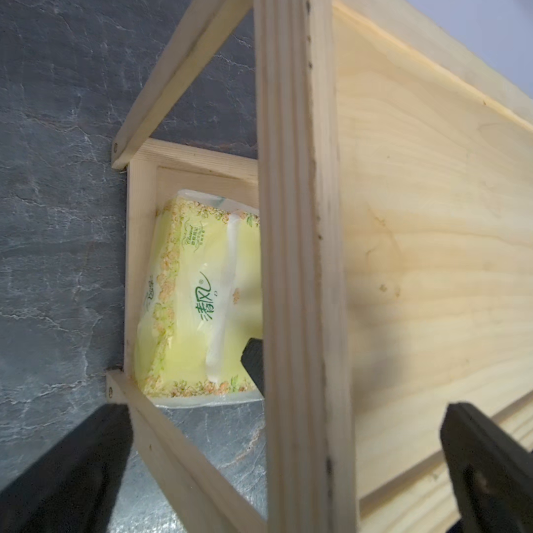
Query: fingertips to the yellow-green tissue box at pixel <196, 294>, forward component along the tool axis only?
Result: ~12.7cm.
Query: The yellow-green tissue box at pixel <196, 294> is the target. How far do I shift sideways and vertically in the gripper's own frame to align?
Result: Left 5.8cm / down 5.3cm.
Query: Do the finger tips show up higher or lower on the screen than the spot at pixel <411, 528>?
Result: Higher.
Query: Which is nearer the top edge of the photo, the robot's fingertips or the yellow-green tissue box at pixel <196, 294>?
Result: The yellow-green tissue box at pixel <196, 294>.
